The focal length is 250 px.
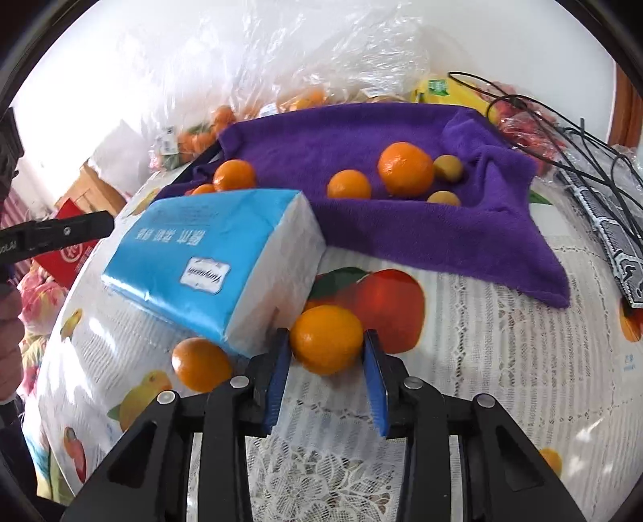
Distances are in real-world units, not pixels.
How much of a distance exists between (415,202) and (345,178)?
59mm

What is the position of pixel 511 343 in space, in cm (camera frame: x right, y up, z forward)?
(10.3, -3.9, 10.4)

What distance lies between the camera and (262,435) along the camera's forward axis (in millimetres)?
65

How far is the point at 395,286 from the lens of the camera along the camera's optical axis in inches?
5.65

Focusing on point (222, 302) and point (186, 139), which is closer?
point (222, 302)

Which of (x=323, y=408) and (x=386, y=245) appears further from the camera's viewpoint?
(x=386, y=245)

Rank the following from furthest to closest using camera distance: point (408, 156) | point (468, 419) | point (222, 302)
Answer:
1. point (408, 156)
2. point (222, 302)
3. point (468, 419)

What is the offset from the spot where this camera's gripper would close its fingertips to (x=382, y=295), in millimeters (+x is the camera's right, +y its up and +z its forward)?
(32, 23, 13)

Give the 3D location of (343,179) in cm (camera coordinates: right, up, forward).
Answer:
(1.3, 6.6, 16.7)

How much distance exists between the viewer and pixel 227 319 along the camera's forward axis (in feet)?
0.292

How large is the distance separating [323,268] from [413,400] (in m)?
0.109

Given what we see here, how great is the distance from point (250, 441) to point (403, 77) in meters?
0.397

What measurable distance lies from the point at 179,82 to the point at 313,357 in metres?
0.430

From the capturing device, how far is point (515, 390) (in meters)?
0.090

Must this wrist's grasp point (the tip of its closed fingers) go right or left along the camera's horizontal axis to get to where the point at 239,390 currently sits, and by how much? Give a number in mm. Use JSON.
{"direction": "left", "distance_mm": 29}

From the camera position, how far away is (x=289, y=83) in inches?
10.91

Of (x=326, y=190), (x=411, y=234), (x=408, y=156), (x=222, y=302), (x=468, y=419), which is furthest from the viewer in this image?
(x=326, y=190)

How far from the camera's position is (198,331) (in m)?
0.096

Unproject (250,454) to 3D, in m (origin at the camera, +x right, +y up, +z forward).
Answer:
(-0.039, -0.097, 0.102)

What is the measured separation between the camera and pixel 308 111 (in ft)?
0.923

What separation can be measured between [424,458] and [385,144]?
10.75 inches

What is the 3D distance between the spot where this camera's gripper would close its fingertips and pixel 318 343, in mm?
25

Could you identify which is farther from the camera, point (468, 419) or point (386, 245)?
point (386, 245)

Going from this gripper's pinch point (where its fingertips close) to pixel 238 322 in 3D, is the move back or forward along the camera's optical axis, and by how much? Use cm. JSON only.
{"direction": "back", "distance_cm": 3.8}

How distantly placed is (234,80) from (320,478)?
0.499 metres

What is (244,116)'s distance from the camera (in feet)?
1.136

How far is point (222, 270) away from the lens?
0.100 m
